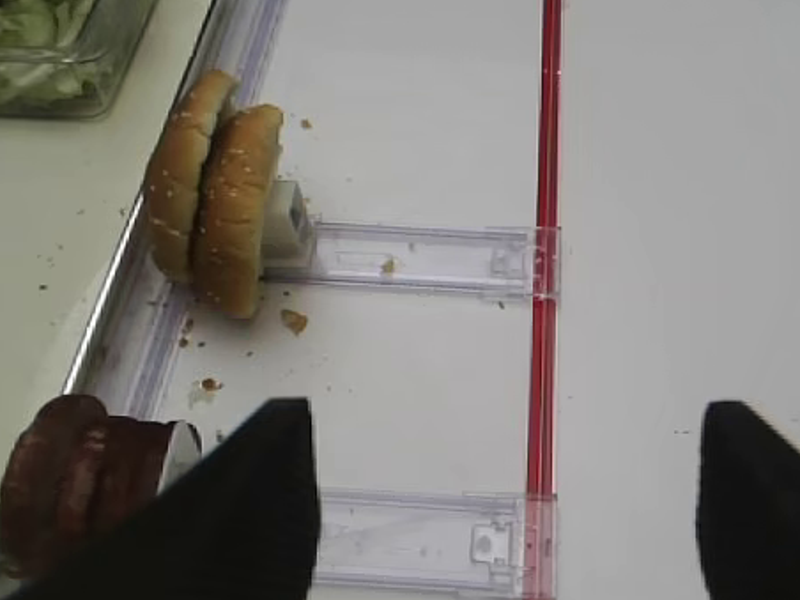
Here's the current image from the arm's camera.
By how much, and which way, is the tray at column 34, row 193 off to the side of the gripper (cm)?
22.6 cm to the left
Approach-axis distance from fingertips to the tray at column 34, row 193, please. [cm]
~29.7 cm
